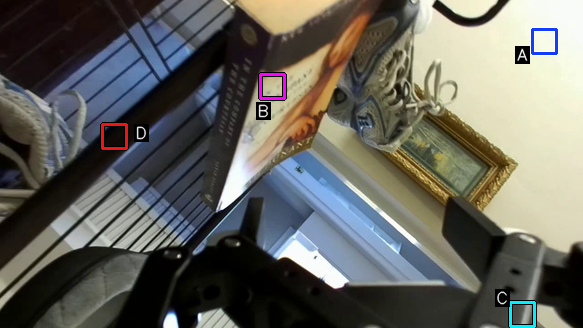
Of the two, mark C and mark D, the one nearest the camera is mark C.
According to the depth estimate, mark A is 142.0 cm from the camera.
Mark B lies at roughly 17.9 cm from the camera.
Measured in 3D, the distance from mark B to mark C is 14.3 cm.
